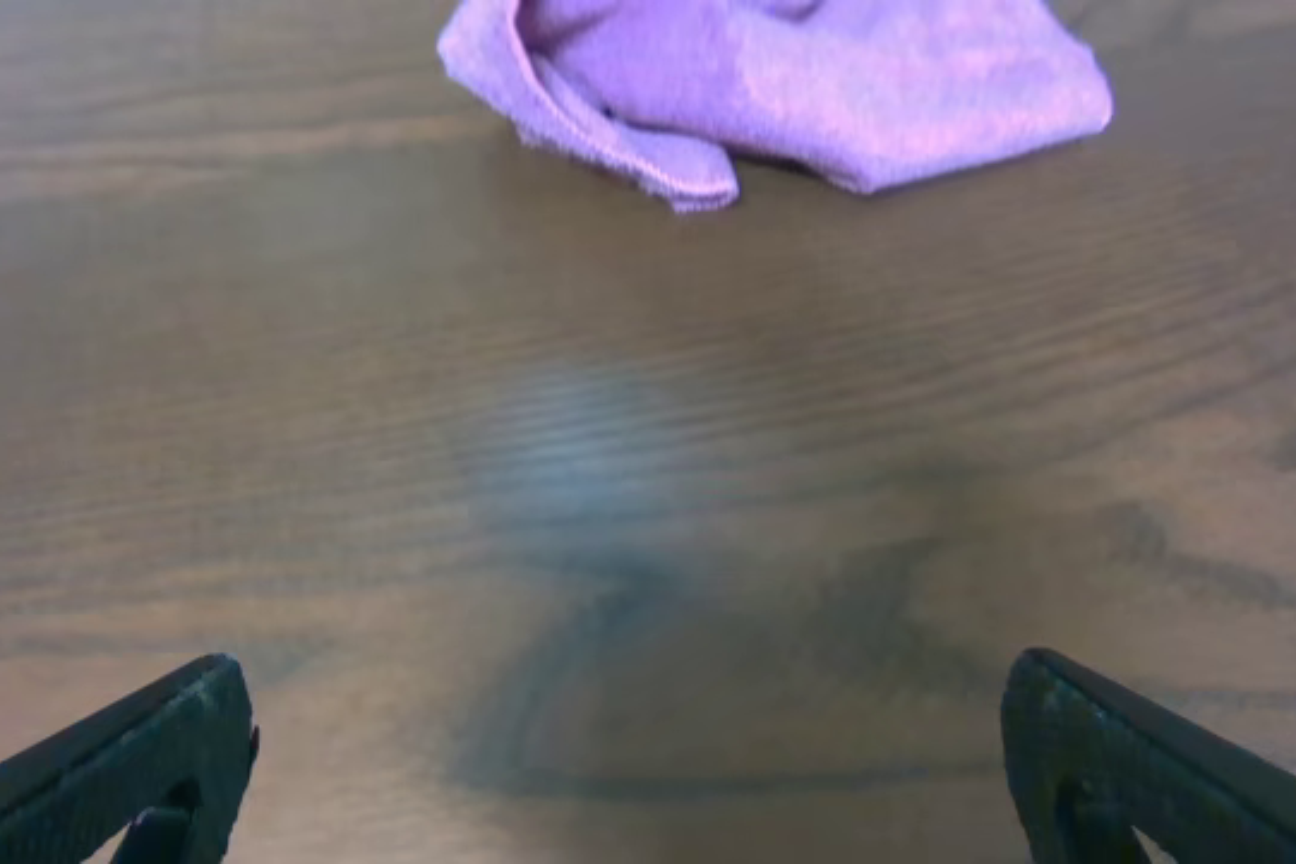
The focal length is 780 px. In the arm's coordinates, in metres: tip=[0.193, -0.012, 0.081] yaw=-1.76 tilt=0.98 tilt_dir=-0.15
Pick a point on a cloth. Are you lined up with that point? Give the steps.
Cloth: pixel (891, 92)
Where the gripper would land, going straight down: (635, 803)
Gap right in the image ~ 0.082 m
Gap up in the image ~ 0.202 m
Image right, in the arm's axes = (cos(yaw), sin(yaw)) = (cos(-1.76), sin(-1.76)) = (-0.188, -0.982)
Image up, in the arm's axes = (-sin(yaw), cos(yaw)) = (0.982, -0.188)
Move = gap right * image right + gap up * image up = 0.082 * (-0.188, -0.982) + 0.202 * (0.982, -0.188) = (0.183, -0.118) m
Goal = tip + move = (0.193, -0.012) + (0.183, -0.118) = (0.376, -0.130) m
Distance to move = sqrt(0.183**2 + (-0.118)**2) = 0.218 m
Lined up (within 0.02 m)? 0.218 >= 0.02, so no
